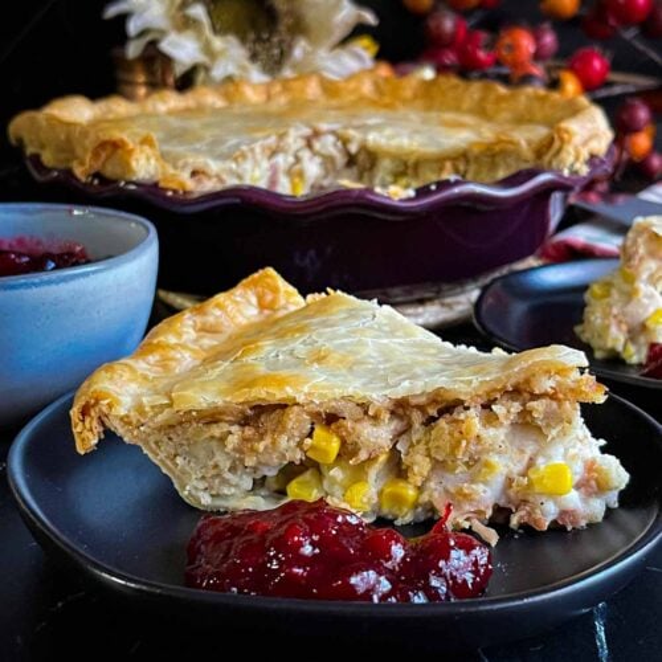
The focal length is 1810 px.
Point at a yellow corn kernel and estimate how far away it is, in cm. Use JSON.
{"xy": [551, 478], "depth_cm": 48.5}
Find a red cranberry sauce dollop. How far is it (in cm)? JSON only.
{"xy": [331, 556], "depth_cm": 43.4}
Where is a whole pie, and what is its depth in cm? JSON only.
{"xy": [317, 134], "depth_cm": 79.5}
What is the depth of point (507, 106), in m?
0.861
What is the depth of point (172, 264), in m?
0.670
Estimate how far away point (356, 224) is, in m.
0.641
